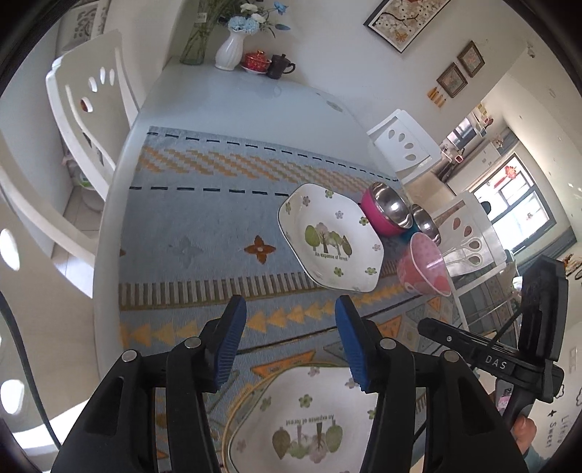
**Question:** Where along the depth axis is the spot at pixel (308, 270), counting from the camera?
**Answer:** About 282 millimetres.

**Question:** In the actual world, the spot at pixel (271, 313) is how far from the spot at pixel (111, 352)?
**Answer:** About 193 millimetres.

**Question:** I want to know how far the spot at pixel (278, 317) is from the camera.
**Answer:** About 261 millimetres.

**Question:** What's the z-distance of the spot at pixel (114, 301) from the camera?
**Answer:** About 179 millimetres.

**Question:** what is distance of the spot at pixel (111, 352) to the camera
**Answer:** About 152 millimetres.

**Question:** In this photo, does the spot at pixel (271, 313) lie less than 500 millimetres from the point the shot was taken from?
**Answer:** Yes.

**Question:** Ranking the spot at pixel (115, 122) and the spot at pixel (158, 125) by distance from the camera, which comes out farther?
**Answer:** The spot at pixel (115, 122).

